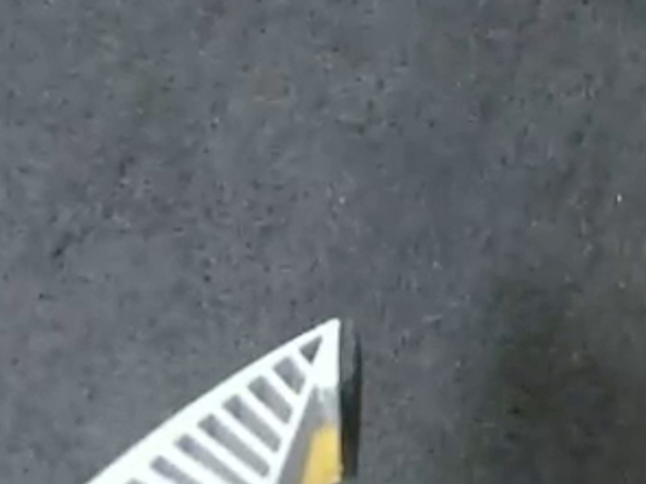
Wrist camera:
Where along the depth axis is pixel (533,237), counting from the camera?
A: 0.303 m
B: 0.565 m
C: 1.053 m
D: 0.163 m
D
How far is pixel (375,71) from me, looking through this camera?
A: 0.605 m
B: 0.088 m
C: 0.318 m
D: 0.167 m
D
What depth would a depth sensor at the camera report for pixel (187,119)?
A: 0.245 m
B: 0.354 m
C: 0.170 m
C
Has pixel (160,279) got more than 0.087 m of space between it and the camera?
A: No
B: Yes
B
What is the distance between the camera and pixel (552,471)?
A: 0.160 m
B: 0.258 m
A
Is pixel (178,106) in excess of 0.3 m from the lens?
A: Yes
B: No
B
